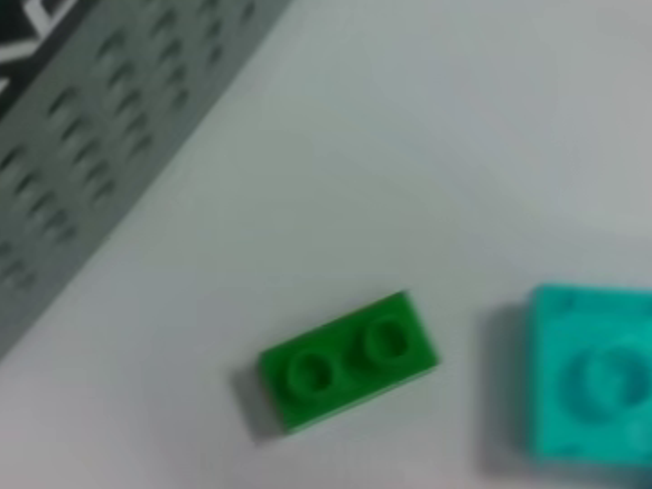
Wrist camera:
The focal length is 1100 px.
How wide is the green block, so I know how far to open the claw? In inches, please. 0.6 inches
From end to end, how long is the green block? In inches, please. 1.2 inches
